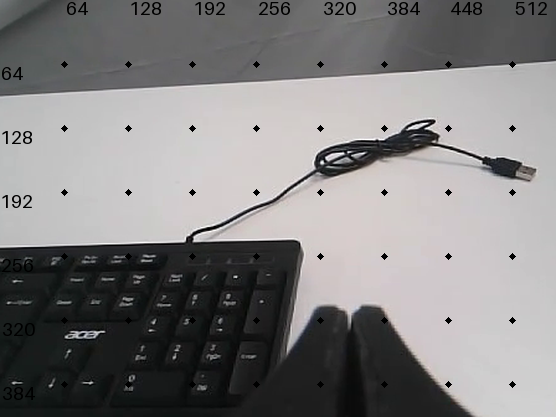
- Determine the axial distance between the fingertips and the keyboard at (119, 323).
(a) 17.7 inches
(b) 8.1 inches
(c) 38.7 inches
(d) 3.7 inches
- (b)
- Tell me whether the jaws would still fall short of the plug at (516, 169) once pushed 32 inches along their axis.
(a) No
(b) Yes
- (a)
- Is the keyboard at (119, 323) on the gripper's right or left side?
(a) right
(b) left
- (b)
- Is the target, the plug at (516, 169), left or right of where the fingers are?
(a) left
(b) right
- (b)
